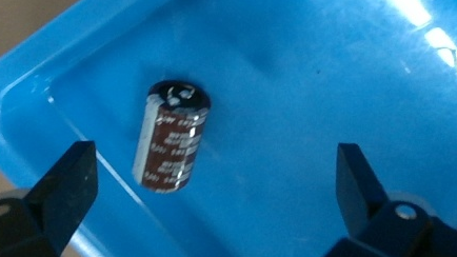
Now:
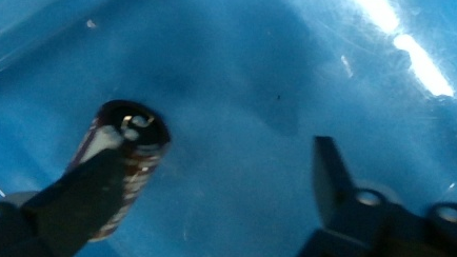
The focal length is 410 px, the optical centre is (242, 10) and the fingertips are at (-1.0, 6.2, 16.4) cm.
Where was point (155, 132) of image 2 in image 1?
[197, 100]
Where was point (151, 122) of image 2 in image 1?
[193, 93]
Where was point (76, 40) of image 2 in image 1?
[150, 29]
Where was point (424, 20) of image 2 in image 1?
[441, 4]
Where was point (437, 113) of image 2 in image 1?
[454, 83]
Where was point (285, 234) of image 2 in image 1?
[322, 191]
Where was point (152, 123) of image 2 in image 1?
[194, 94]
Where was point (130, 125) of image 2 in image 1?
[174, 96]
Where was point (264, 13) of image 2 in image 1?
[304, 2]
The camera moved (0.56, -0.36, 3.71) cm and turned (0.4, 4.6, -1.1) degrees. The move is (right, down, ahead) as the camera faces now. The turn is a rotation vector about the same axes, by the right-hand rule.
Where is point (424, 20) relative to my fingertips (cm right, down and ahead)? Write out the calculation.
Same point in image 1: (441, 4)
Lens distortion: small
Corrected for the turn = (441, 4) rotated by (-0.4, -4.6, 1.1) degrees = (402, 10)
Shift in x = 402 - 424 = -22 px
Pixels from centre = 402 - 242 = 160 px
Depth = (focal length * move right - pixels from centre * move ahead) / shift = (410 * 0.56 - 160 * 3.71) / (-22) = (229.6 - 593.6) / (-22) = -364 / (-22) = 16.5 cm
Right of the camera = (x - centre x) * depth / focal length = (424 - 242) * 16.5 / 410 = 7.3 cm
Down from the camera = (y - centre y) * depth / focal length = (20 - 10) * 16.5 / 410 = 0.4 cm
From the fingertips = (right, down, depth) - fingertips = (7.3, 0.4, 16.5) - (-1.0, 6.2, 16.4) = (8.3, -5.8, 0.1) cm
Would closing now pinch that exact spot? no
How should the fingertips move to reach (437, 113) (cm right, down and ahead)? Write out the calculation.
Same point in image 1: (454, 83)
Lens distortion: small
Corrected for the turn = (454, 83) rotated by (-0.4, -4.6, 1.1) degrees = (413, 87)
Shift in y = 87 - 113 = -26 px
Pixels from centre = 87 - 10 = 77 px
Depth = (focal length * move down - pixels from centre * move ahead) / shift = (410 * (-0.36) - 77 * 3.71) / (-26) = (-147.6 - 285.67) / (-26) = -433.27 / (-26) = 16.7 cm
Right of the camera = (x - centre x) * depth / focal length = (437 - 242) * 16.7 / 410 = 7.9 cm
Down from the camera = (y - centre y) * depth / focal length = (113 - 10) * 16.7 / 410 = 4.2 cm
From the fingertips = (right, down, depth) - fingertips = (7.9, 4.2, 16.7) - (-1.0, 6.2, 16.4) = (8.9, -2.0, 0.3) cm
Would closing now pinch that exact spot? no
